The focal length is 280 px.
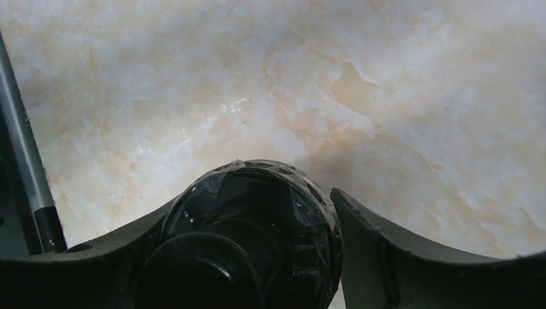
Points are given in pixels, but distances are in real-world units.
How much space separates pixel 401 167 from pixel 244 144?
0.11 metres

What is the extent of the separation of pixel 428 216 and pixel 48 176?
28.5 centimetres

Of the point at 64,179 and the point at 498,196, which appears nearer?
the point at 498,196

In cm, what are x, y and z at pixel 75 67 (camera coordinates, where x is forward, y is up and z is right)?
(22.8, 7.4, -16.4)

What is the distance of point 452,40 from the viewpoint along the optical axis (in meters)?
0.20

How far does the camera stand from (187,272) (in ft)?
0.22

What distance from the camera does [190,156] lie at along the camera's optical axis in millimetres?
208

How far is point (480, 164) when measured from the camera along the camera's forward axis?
186 millimetres

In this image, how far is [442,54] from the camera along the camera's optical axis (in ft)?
0.65

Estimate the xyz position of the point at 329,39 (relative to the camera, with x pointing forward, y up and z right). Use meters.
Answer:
(0.208, 0.087, 0.042)

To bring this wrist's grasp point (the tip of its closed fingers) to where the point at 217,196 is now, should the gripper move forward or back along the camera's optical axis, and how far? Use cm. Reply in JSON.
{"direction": "back", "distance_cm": 4.8}

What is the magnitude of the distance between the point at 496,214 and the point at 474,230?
18 mm

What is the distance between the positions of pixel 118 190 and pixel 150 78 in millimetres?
90

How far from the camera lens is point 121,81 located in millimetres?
222

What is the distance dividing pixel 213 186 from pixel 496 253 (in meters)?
0.19

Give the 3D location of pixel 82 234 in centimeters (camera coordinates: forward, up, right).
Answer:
(20.9, -5.9, -14.5)

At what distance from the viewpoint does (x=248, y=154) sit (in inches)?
8.00

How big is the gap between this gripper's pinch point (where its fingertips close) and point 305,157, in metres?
0.06

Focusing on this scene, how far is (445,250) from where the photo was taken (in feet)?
0.24

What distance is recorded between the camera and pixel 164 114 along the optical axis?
0.703 feet

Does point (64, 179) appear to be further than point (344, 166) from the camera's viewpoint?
Yes

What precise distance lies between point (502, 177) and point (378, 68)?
0.11m

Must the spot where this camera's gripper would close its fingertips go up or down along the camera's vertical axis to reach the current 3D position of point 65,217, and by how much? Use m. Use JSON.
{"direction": "down", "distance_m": 0.027}

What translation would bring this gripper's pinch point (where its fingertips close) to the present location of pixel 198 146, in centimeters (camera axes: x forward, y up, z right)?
(5.9, 2.8, -5.2)
